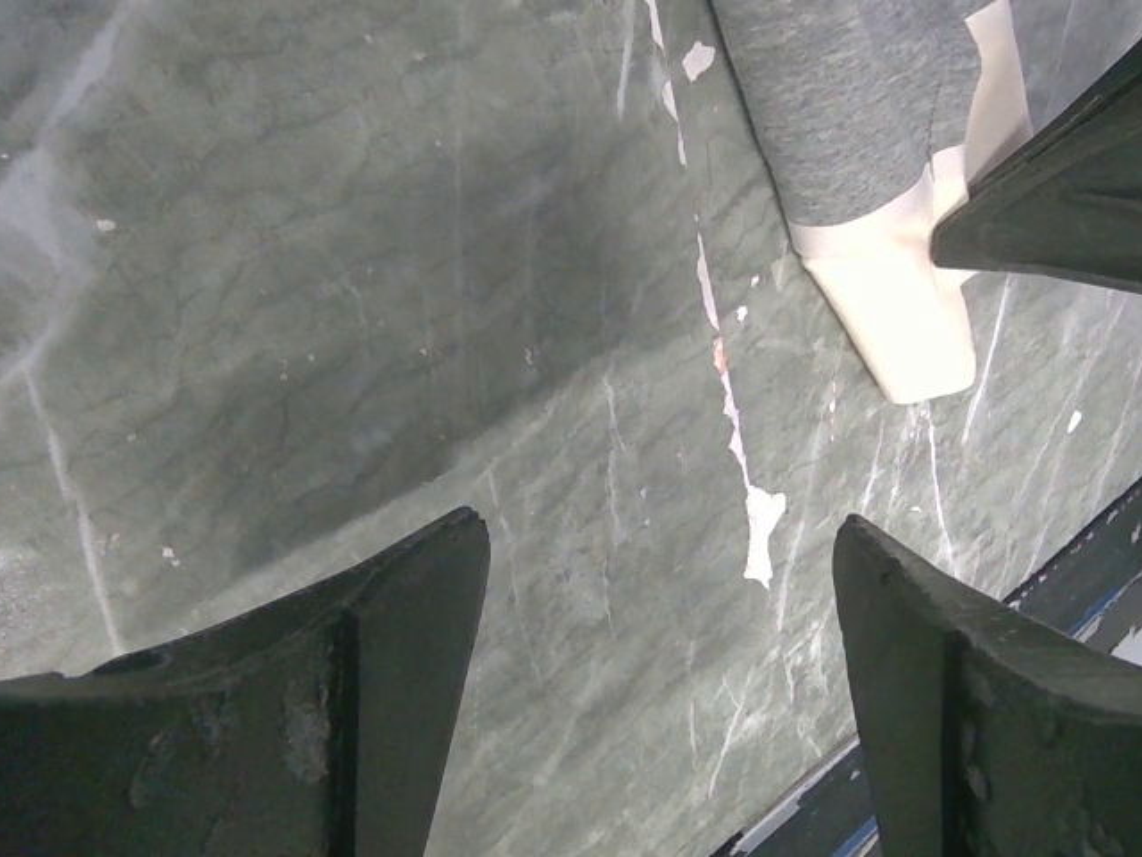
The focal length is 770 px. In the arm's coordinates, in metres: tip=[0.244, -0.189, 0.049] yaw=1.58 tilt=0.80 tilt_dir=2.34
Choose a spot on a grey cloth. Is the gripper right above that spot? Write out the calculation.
Grey cloth: at (855, 70)
Spot straight below the gripper: (557, 456)
Offset right in the picture: about 0.063 m
Offset up in the picture: about 0.083 m
Picture right, in the arm's axes = (cos(yaw), sin(yaw)) = (cos(1.58), sin(1.58)) = (-0.009, 1.000)
Picture up, in the arm's axes = (-sin(yaw), cos(yaw)) = (-1.000, -0.009)
Move = offset right * picture right + offset up * picture up = 0.063 * (-0.009, 1.000) + 0.083 * (-1.000, -0.009) = (-0.084, 0.062) m
New position = tip + move = (0.244, -0.189) + (-0.084, 0.062) = (0.160, -0.127) m
Distance to move = sqrt((-0.084)^2 + 0.062^2) = 0.104 m
Lined up (within 0.02 m)? 0.104 >= 0.02, so no
